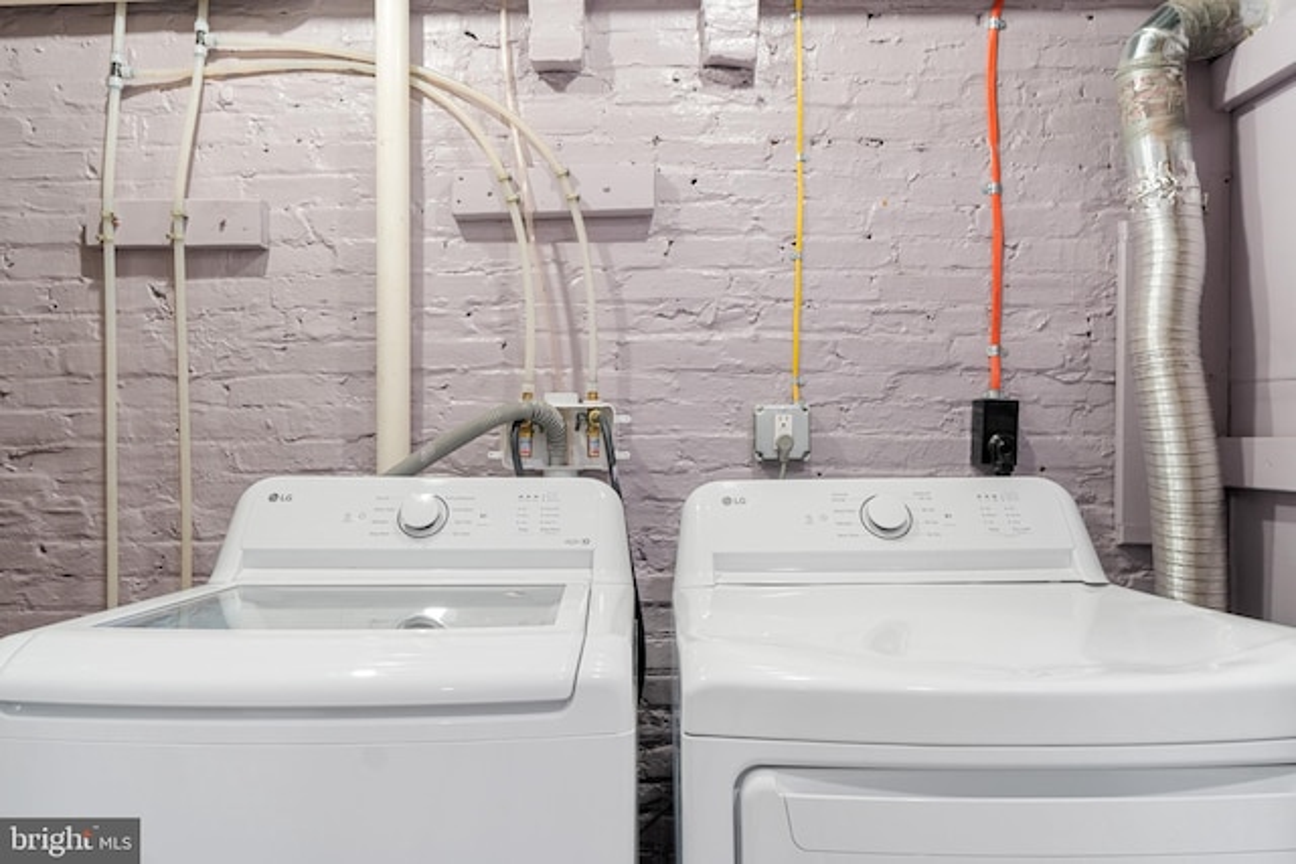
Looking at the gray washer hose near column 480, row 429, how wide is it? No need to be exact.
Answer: 3 centimeters
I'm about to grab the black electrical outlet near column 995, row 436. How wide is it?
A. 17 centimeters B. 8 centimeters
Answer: B
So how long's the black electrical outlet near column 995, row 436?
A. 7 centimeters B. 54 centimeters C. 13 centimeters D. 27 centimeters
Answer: C
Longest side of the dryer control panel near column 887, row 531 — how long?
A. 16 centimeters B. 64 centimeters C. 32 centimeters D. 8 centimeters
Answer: B
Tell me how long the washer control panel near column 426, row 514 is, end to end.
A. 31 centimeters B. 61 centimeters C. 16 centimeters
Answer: B
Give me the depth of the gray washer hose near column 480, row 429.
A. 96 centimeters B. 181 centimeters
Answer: B
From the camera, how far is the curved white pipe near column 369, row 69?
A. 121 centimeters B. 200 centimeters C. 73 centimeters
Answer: B
